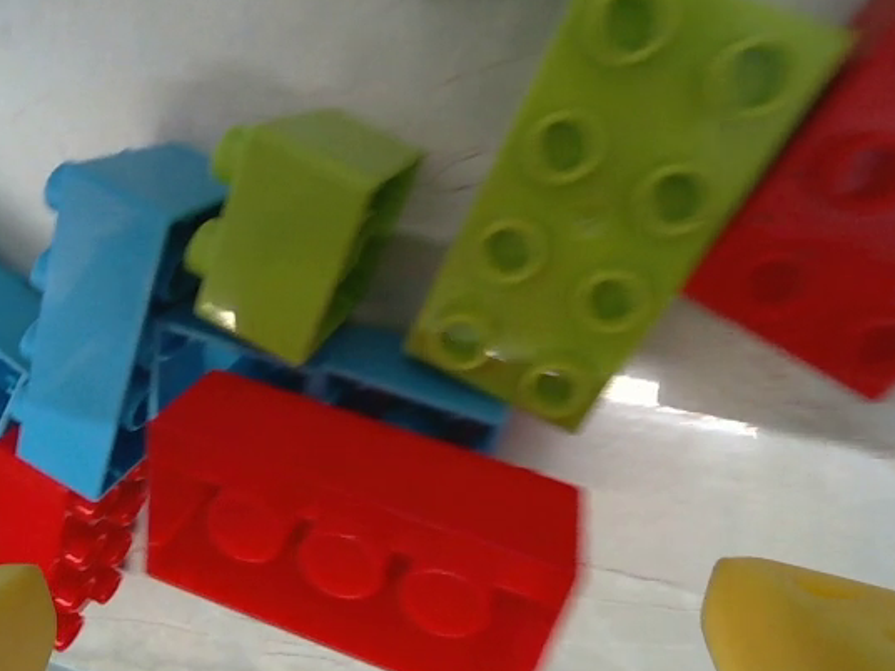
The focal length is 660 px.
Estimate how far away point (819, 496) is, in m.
0.117
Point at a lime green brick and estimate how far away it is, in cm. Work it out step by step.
Pixel: (675, 85)
Edge pixels: (507, 135), (715, 235)
Size in pixels = sqrt((715 - 507)**2 + (235 - 135)**2) = 231 px
Actual size ~ 3.1 cm
Distance from the camera = focal length * actual size / size in pixels = 660 * 3.1 / 231 = 8.9 cm
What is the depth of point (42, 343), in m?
0.115
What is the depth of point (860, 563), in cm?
11.9
